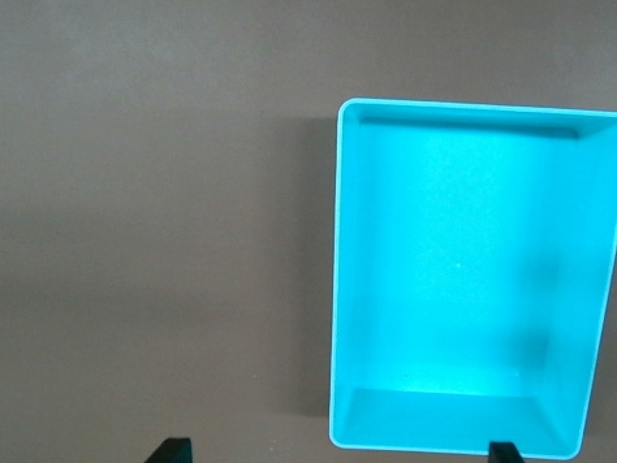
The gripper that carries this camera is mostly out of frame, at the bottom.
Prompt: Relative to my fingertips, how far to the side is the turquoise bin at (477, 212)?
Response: right: 11.7 cm

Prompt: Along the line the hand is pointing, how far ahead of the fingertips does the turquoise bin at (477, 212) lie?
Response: 37.0 cm

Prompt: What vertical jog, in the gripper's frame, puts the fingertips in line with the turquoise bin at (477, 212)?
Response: up: 7.7 cm

